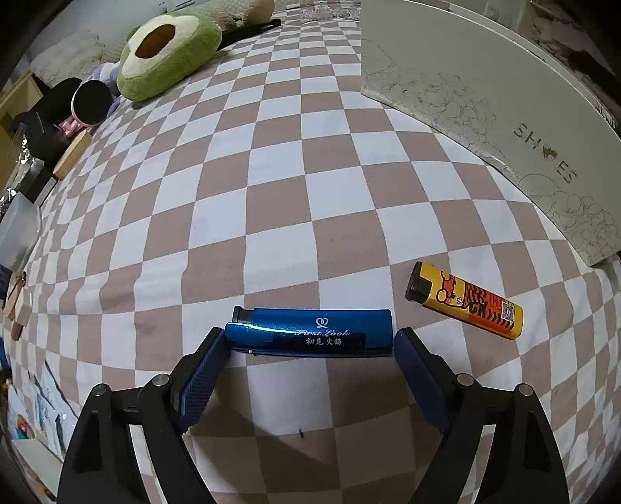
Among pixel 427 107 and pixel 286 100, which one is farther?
pixel 286 100

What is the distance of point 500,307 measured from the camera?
0.102 m

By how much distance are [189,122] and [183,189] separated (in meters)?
0.099

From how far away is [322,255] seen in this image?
5.09 inches

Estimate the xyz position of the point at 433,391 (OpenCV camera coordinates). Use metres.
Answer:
(0.041, 0.042, 0.066)

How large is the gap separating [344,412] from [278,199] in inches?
4.97

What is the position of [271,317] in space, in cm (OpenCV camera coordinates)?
(-1.9, 2.4, 10.9)

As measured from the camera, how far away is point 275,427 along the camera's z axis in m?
0.097

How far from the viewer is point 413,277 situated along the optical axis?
0.376 feet

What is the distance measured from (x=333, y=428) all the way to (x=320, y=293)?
7.0 centimetres

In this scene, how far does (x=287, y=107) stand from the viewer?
18.2 cm

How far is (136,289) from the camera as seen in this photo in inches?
5.00

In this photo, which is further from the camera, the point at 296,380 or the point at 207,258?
the point at 207,258

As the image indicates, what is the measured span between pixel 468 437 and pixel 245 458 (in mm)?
105

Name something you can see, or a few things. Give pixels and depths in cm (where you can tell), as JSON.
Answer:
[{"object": "brown-and-white checked bedcover", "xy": [272, 194], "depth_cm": 14.6}, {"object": "white shoe box", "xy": [505, 97]}, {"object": "green avocado plush", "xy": [167, 50]}, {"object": "yellow lighter", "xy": [466, 301], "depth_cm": 10.6}]

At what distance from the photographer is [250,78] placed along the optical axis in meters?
0.209

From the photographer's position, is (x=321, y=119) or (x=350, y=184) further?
(x=321, y=119)

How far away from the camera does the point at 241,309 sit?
0.370ft
